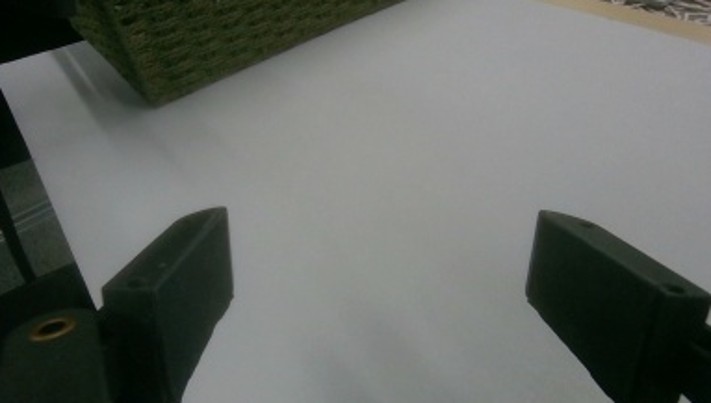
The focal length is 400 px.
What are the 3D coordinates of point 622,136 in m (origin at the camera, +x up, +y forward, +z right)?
(0.044, 0.277, 0.181)

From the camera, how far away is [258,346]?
0.189 metres

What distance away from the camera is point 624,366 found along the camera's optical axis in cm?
7.3

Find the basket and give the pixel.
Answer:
[227,15]

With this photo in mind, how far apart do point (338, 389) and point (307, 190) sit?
12.6 cm

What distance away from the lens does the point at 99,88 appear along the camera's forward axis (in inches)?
14.54

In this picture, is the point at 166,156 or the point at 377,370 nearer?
the point at 377,370

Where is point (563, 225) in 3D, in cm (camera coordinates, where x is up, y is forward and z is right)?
(-0.5, 8.9, 4.5)

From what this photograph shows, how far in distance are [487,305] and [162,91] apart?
303 millimetres

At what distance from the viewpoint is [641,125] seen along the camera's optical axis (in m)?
0.284

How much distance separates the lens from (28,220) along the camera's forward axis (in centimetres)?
106.8

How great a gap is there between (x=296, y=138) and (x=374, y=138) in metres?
0.058

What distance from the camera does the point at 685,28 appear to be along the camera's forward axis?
1.325 ft

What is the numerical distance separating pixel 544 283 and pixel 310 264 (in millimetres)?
145

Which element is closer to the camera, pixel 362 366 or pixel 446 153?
pixel 362 366

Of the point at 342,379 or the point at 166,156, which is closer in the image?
the point at 342,379

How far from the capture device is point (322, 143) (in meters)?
0.292

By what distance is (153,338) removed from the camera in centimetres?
6.5
